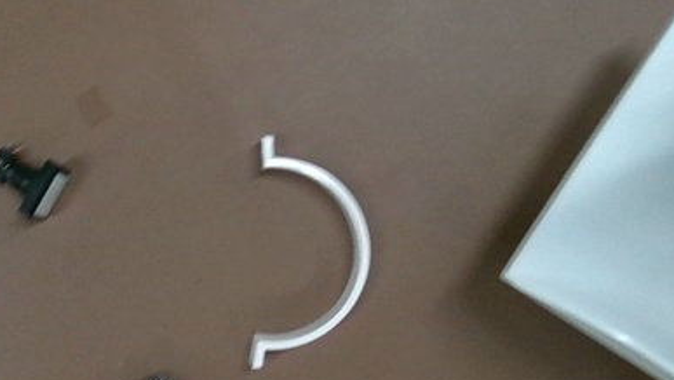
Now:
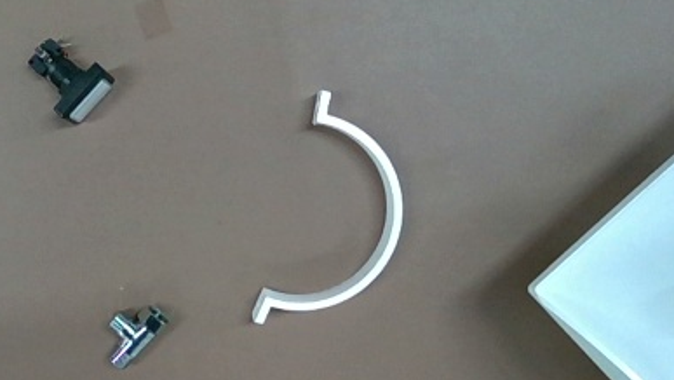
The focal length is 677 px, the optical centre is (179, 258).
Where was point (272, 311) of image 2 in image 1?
[267, 353]
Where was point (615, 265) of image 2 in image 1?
[577, 235]
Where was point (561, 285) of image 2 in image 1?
[531, 265]
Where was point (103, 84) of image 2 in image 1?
[60, 177]
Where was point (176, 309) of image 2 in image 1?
[176, 373]
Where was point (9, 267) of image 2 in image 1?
[9, 368]
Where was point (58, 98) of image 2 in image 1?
[20, 200]
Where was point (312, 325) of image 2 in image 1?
[309, 358]
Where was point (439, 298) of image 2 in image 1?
[424, 304]
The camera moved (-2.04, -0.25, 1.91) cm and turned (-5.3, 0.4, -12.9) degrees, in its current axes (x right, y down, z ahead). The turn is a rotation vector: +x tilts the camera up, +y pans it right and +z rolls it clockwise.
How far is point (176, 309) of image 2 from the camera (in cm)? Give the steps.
In image 1: (176, 373)
Lens distortion: small
Corrected for the turn = (176, 373) rotated by (5.3, -0.4, 12.9) degrees = (153, 306)
Disparity in x = 153 - 176 = -23 px
Pixels from centre = 153 - 179 = -26 px
Depth = (focal length × move right - pixels from centre × move ahead) / disparity = (677 × (-2.04) - (-26) × 1.91) / (-23) = (-1381.08 - (-49.66)) / (-23) = -1331.42 / (-23) = 57.9 cm
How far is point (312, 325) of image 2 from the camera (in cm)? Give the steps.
In image 1: (309, 358)
Lens distortion: small
Corrected for the turn = (309, 358) rotated by (5.3, -0.4, 12.9) degrees = (284, 321)
Disparity in x = 284 - 312 = -28 px
Pixels from centre = 284 - 179 = 105 px
Depth = (focal length × move right - pixels from centre × move ahead) / disparity = (677 × (-2.04) - 105 × 1.91) / (-28) = (-1381.08 - 200.55) / (-28) = -1581.63 / (-28) = 56.5 cm
